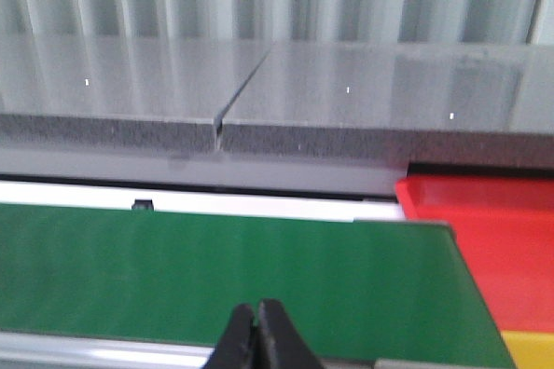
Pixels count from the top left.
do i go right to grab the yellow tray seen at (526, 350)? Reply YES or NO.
YES.

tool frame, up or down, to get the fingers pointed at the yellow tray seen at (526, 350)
Down.

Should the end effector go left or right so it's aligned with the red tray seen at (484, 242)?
Right.

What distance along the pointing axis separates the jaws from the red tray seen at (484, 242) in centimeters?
33.8 cm.

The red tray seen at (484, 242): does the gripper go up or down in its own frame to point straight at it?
Down.

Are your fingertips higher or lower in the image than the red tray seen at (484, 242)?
Lower.

